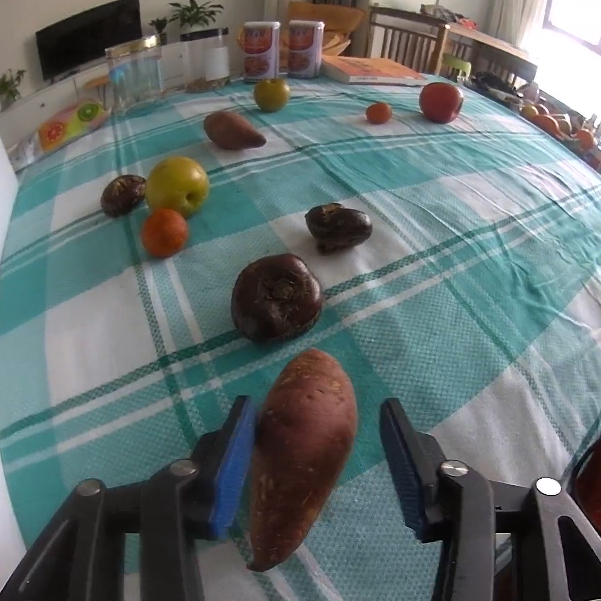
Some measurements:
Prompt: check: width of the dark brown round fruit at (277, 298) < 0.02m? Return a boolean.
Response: False

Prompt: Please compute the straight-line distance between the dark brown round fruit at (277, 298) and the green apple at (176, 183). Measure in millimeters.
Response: Approx. 122mm.

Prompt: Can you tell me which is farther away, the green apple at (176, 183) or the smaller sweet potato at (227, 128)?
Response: The smaller sweet potato.

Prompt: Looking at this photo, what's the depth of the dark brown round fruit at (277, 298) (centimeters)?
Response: Approx. 16.0cm.

